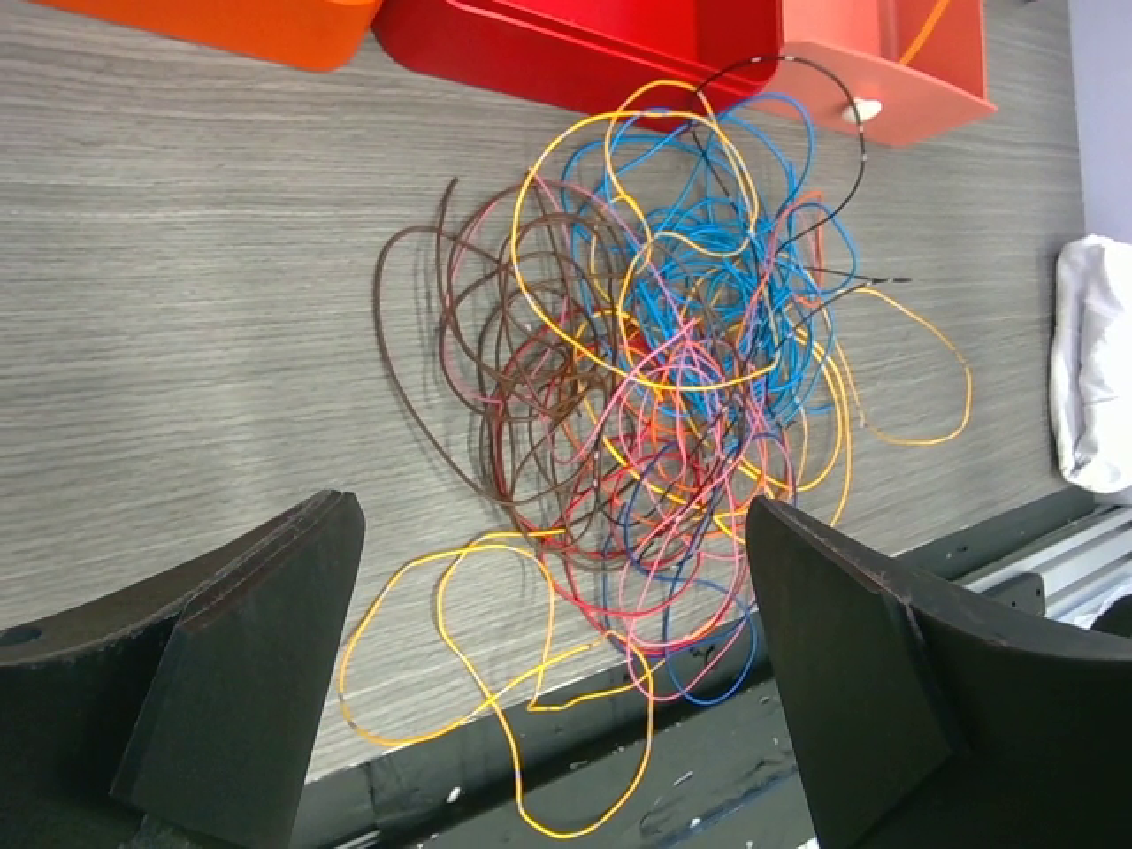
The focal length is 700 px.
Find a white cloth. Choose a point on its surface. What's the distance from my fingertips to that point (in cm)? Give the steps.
Where the fingertips would meet: at (552, 513), depth ≈ 14.9 cm
White cloth: at (1090, 363), depth ≈ 56.2 cm
Ahead = object depth − fingertip depth = 56.2 − 14.9 = 41.3 cm
Right of the fingertips ≈ 43.1 cm
Down from the fingertips ≈ -7.1 cm
Distance = √(ahead² + right² + down²) = √(41.3² + 43.1² + (-7.1)²) = 60.1 cm
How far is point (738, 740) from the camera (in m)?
0.391
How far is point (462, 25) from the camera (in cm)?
26.4
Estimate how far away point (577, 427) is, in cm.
33.7
